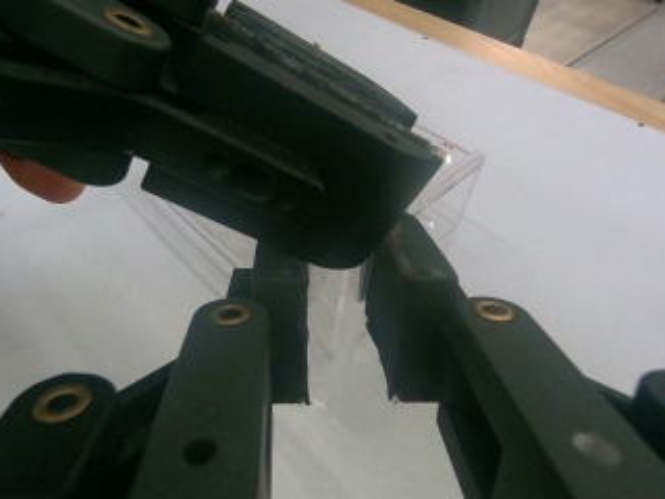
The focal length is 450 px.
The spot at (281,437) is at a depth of 17.6 centimeters.
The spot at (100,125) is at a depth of 7.1 centimeters.
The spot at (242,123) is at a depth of 7.9 centimeters.
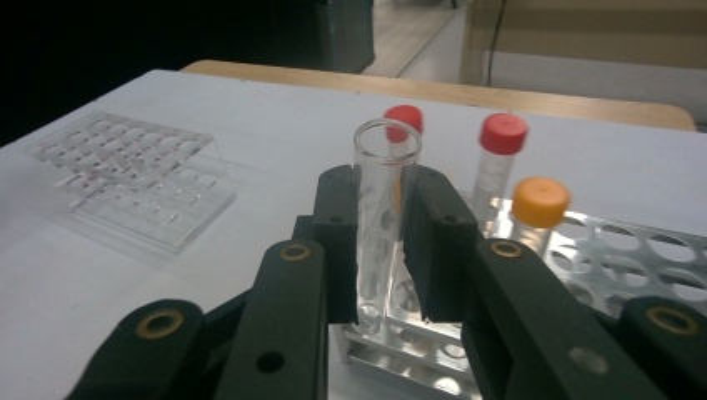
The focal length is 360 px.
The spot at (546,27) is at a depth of 134.6 centimeters.
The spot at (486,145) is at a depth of 17.7 centimeters.
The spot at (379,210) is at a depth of 8.9 centimeters.
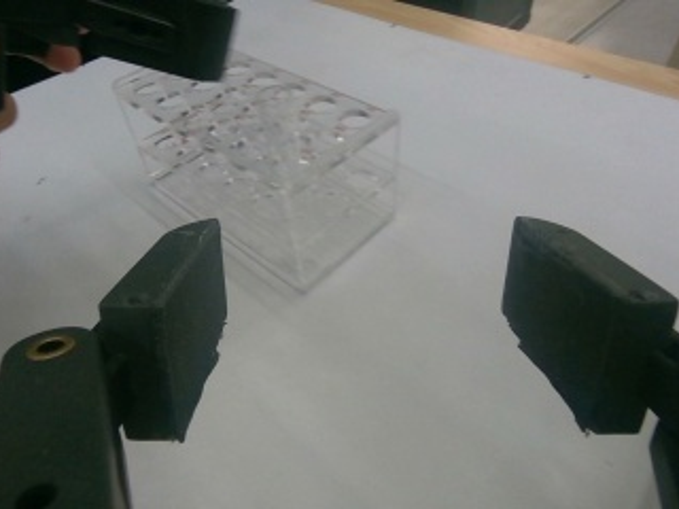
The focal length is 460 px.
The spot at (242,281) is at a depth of 26.0 centimeters.
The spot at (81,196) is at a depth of 31.7 centimeters.
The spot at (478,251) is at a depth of 26.6 centimeters.
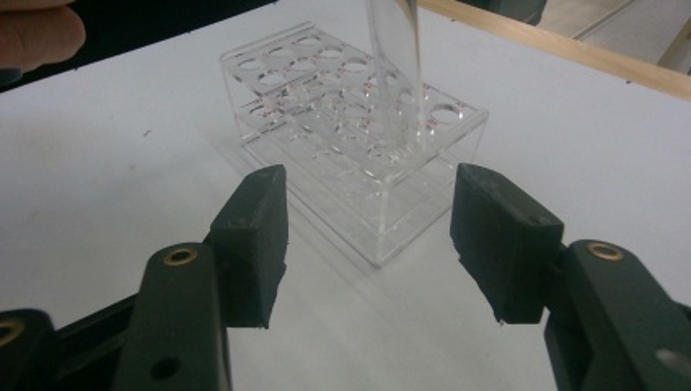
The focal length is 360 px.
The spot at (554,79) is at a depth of 34.2 centimeters.
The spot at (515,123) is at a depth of 29.8 centimeters.
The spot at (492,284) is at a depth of 8.3 centimeters.
